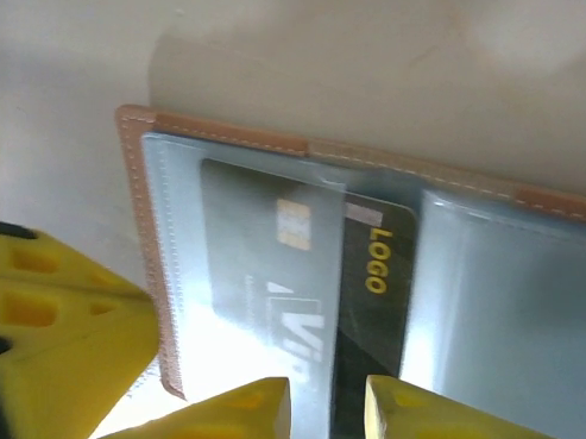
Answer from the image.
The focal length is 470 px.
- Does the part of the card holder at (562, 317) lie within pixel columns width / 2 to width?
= yes
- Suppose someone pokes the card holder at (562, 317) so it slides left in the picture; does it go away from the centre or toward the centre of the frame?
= toward the centre
